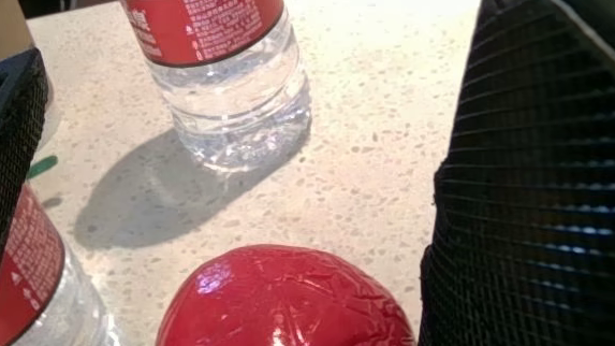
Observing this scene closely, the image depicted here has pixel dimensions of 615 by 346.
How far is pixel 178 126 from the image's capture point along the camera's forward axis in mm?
307

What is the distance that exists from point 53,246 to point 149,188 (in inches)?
4.56

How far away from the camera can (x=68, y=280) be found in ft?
0.698

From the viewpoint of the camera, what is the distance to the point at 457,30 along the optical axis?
1.161 feet

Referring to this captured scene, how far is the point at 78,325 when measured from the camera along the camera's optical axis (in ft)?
0.720

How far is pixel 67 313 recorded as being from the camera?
212mm

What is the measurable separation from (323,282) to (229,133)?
0.134 meters

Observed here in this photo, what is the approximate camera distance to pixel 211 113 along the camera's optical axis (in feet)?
0.952

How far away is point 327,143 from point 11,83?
23.5 cm

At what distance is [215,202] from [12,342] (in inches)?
4.92

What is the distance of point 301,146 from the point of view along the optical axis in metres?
0.319

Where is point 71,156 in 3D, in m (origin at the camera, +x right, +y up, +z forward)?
(-0.121, 0.009, 0.347)

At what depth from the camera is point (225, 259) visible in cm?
18.7

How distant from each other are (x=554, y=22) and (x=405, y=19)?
0.306m

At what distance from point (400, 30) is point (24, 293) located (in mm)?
242

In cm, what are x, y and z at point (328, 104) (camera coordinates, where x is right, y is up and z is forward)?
(1.0, 3.3, 33.7)

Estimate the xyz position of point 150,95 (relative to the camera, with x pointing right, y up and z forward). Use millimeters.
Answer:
(-86, 43, 374)

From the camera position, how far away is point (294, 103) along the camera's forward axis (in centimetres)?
30.9
